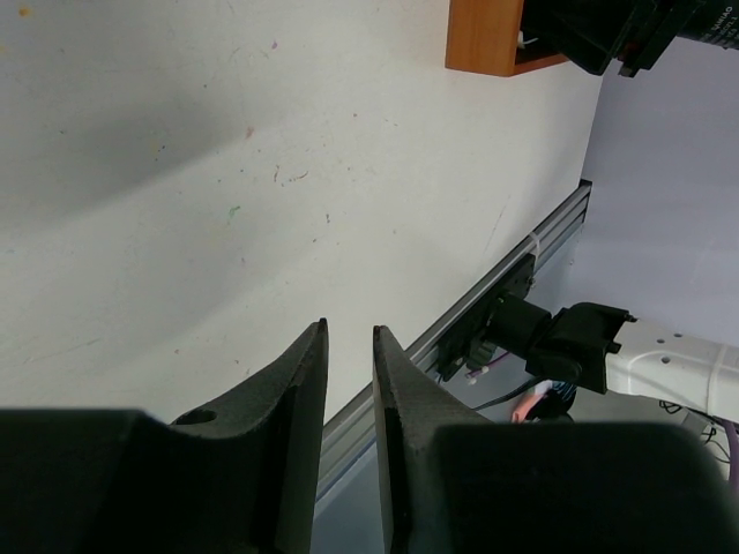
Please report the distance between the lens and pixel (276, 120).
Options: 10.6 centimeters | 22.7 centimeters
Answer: 22.7 centimeters
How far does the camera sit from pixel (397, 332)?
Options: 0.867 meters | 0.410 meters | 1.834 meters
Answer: 0.410 meters
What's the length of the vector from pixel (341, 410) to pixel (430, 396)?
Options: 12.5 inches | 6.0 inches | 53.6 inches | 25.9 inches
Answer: 12.5 inches
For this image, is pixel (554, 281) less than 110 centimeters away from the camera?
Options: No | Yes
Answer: Yes
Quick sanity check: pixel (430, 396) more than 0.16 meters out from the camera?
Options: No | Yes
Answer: No
